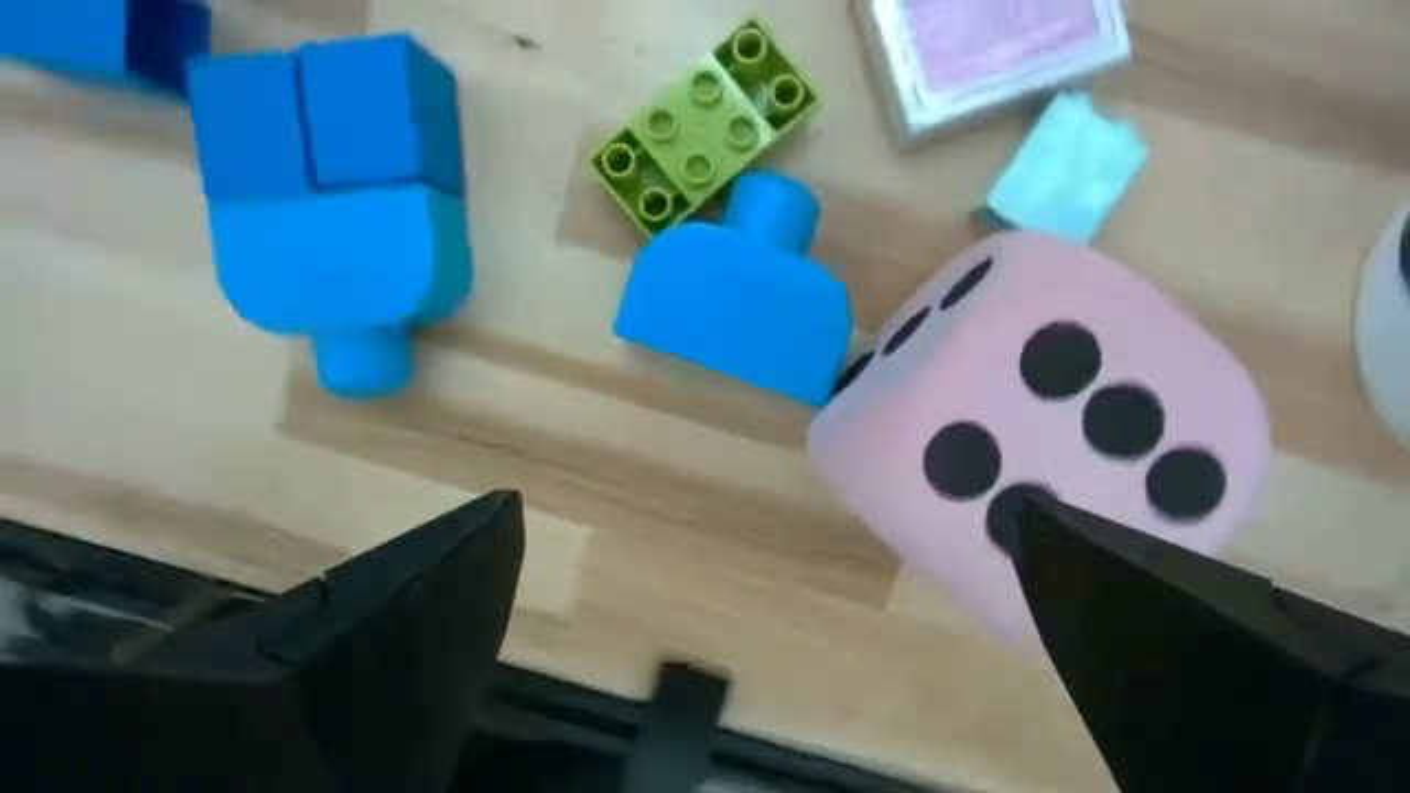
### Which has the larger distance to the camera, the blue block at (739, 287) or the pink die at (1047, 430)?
the blue block

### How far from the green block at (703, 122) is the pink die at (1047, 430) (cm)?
roughly 12.4 cm

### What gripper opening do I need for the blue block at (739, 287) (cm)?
roughly 5.7 cm

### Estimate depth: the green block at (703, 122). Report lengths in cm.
roughly 20.3 cm

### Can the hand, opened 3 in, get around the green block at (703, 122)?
yes

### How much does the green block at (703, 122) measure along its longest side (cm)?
roughly 6.3 cm

